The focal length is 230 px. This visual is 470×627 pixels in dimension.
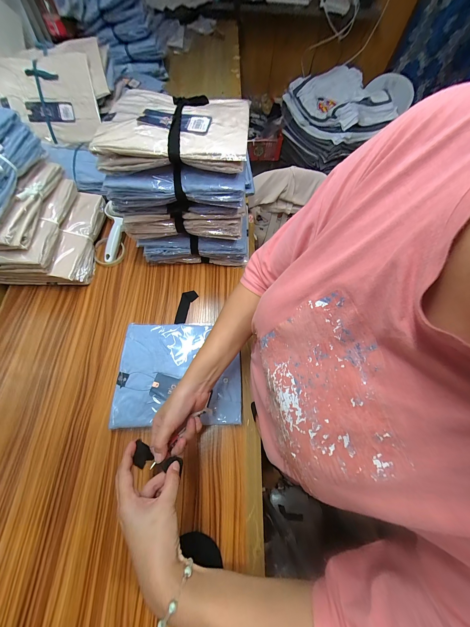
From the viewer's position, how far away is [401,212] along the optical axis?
17.1 centimetres

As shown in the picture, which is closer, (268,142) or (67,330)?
(67,330)

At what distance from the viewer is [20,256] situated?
467 millimetres

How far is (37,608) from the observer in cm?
35.9

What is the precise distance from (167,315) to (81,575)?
0.472m

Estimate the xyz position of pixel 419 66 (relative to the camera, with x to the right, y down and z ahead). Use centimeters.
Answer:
(132.6, -177.9, 164.5)

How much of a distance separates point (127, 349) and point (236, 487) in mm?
351

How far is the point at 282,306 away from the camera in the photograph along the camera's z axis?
25.3 centimetres

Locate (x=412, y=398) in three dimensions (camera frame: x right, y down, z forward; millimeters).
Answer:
(120, 57, 154)

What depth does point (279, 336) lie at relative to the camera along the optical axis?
260 mm

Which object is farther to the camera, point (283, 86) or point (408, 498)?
point (283, 86)

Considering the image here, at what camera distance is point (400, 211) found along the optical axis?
0.172m

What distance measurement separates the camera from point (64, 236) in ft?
1.808

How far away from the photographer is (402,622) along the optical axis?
17.7cm

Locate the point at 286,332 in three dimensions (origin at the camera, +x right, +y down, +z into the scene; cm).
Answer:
(5.7, 2.1, 25.1)

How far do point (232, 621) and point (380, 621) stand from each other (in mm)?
130

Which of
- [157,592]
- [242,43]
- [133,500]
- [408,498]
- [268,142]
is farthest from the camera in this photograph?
[268,142]

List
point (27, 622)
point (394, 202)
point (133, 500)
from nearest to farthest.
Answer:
point (394, 202) → point (133, 500) → point (27, 622)

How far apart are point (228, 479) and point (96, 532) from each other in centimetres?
24.0

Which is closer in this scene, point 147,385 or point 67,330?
point 147,385

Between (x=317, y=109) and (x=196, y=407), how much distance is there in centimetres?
181.4

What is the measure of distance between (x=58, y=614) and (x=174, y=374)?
389 millimetres

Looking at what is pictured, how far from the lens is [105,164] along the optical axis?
38.2 centimetres
